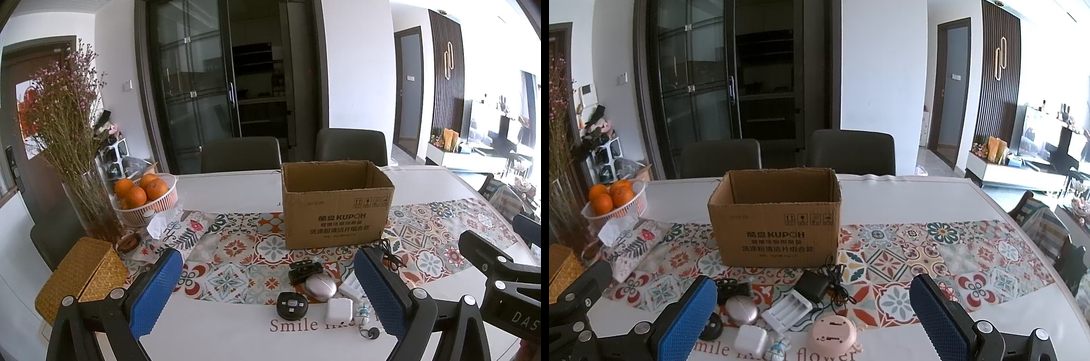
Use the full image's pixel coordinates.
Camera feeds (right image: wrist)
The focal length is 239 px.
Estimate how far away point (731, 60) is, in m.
1.36
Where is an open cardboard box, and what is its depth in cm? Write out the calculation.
Position in the image: (776, 228)
Opposite edges: (709, 218), (840, 218)
Size in pixels = 840 - 709 = 131 px
True size ≈ 22.5 cm
Depth = focal length * true size / size in pixels = 239 * 22.5 / 131 = 41.0 cm
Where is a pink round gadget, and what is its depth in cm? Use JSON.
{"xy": [833, 333], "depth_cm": 30.6}
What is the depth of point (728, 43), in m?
1.28
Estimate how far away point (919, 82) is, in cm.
135.4
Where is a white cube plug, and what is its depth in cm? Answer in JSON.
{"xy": [751, 339], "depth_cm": 30.0}
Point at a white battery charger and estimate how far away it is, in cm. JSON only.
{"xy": [787, 309], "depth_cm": 36.8}
